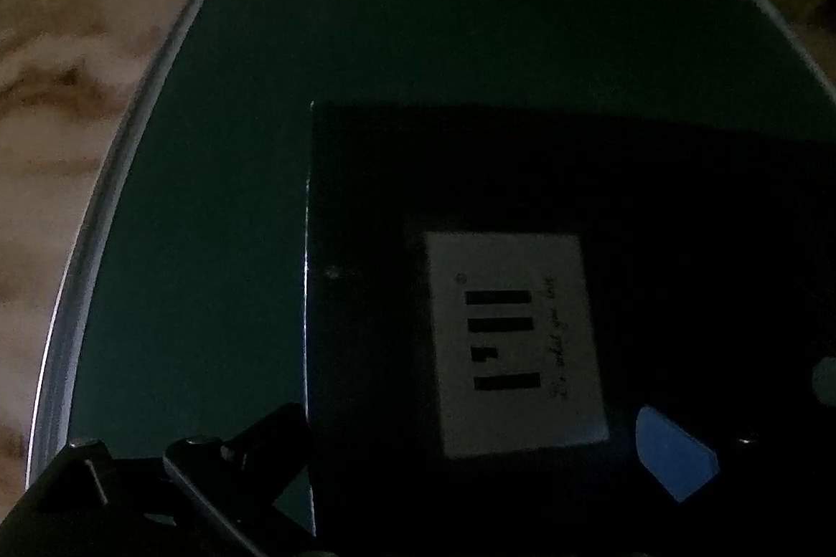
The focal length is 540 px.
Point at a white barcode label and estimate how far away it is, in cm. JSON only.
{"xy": [518, 375], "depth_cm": 14.3}
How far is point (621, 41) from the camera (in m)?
0.356
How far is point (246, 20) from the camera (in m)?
0.298
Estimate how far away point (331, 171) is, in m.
0.165
